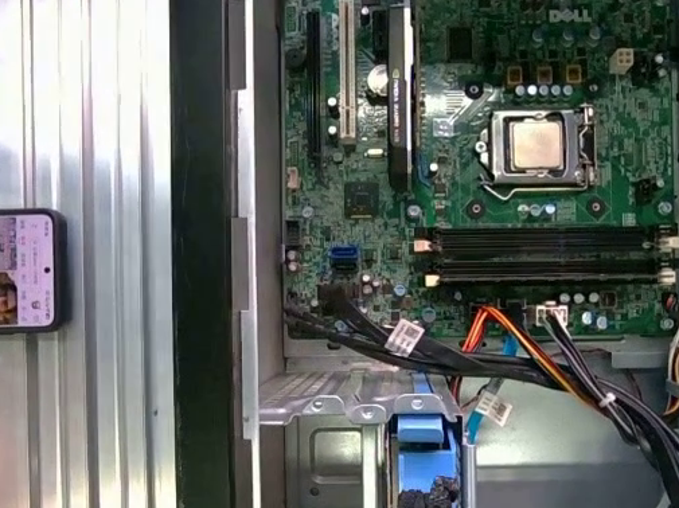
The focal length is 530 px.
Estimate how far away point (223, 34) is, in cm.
17.7
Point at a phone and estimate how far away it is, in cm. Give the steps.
Location: (14, 247)
Opposite edges: (12, 210), (15, 333)
Size in pixels = sqrt((15 - 12)^2 + (333 - 210)^2) = 123 px
Real size ≈ 7.9 cm
Depth = focal length * real size / size in pixels = 530 * 7.9 / 123 = 34.0 cm
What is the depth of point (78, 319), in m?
0.352
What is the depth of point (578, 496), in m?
0.349
